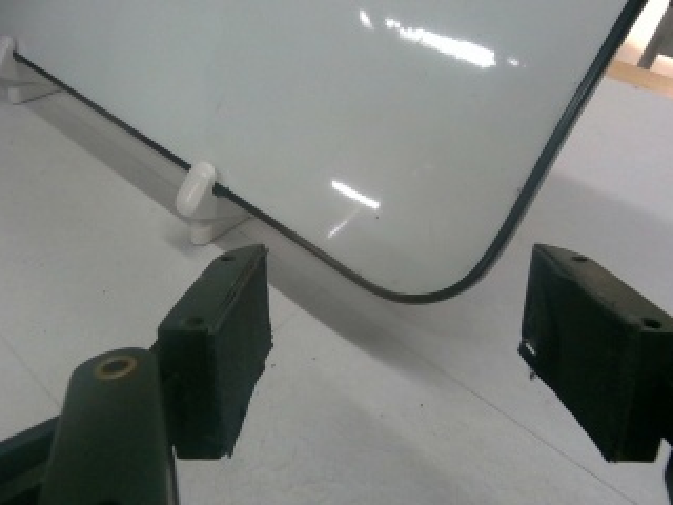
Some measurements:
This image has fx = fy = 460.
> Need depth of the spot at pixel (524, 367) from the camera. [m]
0.166m.
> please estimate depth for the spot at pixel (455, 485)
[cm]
About 13.8cm.
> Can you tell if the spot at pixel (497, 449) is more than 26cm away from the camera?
No
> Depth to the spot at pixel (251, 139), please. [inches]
The camera is 7.0in from the spot at pixel (251, 139).
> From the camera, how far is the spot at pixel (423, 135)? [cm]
The camera is 14.7cm from the spot at pixel (423, 135).
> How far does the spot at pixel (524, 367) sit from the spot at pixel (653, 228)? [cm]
The distance is about 11.8cm.
